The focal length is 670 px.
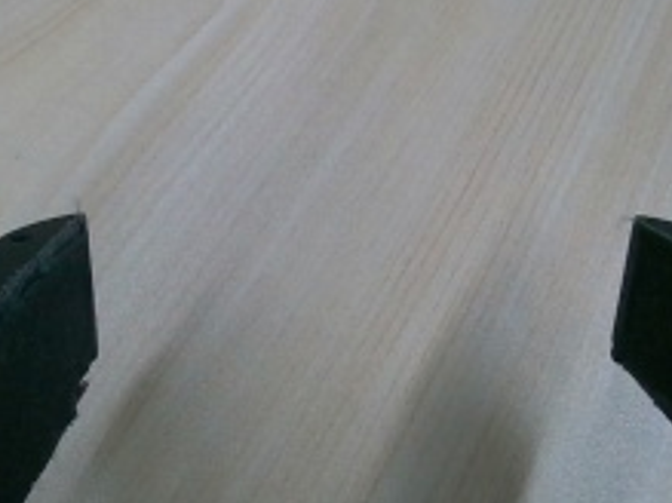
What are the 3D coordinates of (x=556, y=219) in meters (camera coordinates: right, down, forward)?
(0.045, -0.007, 0.140)

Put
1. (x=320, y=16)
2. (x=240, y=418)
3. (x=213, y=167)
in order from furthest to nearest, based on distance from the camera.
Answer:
1. (x=320, y=16)
2. (x=213, y=167)
3. (x=240, y=418)

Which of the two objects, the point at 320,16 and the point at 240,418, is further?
the point at 320,16

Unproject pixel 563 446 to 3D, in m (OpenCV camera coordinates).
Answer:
(0.039, 0.034, 0.120)

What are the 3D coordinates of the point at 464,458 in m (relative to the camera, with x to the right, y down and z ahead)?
(0.022, 0.035, 0.118)

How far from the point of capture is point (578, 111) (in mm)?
153

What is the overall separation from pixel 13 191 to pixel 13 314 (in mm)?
68

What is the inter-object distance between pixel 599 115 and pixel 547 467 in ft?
0.262

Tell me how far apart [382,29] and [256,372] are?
8.8 centimetres

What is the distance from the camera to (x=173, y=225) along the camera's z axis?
0.428ft

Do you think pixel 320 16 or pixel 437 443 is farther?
pixel 320 16

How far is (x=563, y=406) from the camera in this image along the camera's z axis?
4.87 inches

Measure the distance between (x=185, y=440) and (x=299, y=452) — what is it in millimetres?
19

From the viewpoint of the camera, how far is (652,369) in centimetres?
9.2

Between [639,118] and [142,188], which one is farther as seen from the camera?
[639,118]

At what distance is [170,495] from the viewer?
110 mm

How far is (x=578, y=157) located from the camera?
0.147 m

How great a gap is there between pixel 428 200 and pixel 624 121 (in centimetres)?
5.2

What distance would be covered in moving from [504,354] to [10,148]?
107mm

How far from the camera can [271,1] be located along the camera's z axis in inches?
6.24

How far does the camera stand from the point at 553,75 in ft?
0.514

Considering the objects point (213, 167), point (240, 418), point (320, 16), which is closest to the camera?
point (240, 418)

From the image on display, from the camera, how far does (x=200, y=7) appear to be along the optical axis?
6.11 inches
